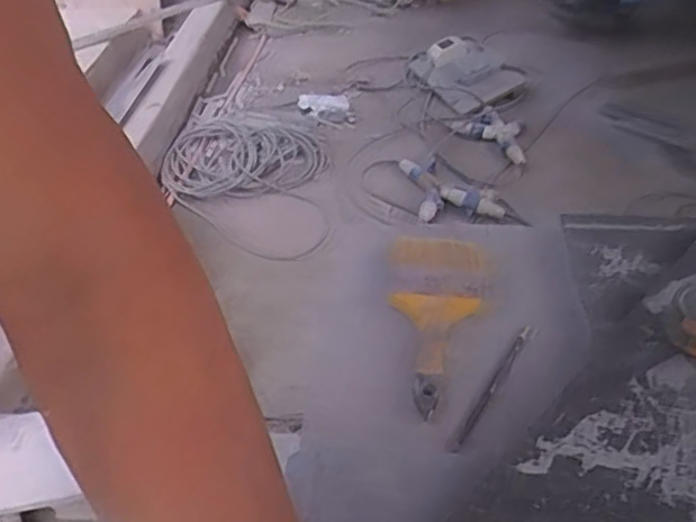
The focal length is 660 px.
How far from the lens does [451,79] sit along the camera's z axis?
2.73 metres

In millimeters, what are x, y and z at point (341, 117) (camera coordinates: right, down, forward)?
(-28, -581, 2676)

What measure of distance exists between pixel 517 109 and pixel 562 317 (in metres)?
1.89

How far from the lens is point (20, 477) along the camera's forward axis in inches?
45.82

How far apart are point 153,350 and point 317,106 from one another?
100.30 inches

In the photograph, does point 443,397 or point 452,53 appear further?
point 452,53

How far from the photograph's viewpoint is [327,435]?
0.59 m

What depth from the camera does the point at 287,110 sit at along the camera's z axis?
273.7 centimetres

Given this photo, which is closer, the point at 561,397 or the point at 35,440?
the point at 561,397

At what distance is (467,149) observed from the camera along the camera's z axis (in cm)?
238.7

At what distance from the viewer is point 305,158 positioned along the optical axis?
94.49 inches

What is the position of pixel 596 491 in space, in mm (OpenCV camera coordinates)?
(188, 174, 503)

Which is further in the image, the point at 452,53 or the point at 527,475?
the point at 452,53

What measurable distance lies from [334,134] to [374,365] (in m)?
2.04

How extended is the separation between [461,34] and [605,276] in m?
2.28

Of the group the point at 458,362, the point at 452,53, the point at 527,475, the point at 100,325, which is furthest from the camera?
the point at 452,53

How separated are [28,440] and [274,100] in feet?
6.37

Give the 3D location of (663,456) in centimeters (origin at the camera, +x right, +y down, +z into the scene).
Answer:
(24.7, 15.2, 52.0)

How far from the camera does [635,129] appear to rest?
7.916 ft

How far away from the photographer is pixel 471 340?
659 mm

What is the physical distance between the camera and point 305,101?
105.18 inches

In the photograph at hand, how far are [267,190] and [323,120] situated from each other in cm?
47.5

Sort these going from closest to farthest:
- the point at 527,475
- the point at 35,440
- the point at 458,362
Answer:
the point at 527,475
the point at 458,362
the point at 35,440
